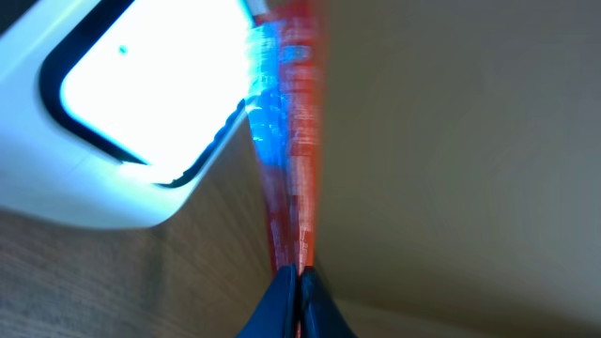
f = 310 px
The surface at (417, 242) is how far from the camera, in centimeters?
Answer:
44.2 cm, roughly.
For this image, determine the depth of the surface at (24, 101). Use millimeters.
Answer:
Estimated at 83 mm.
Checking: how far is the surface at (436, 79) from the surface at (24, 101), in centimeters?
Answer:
Close to 24.5 cm.
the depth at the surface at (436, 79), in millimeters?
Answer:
I'd estimate 237 mm.
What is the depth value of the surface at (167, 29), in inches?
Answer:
That's 4.3 in.
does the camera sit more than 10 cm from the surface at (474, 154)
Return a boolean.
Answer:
true
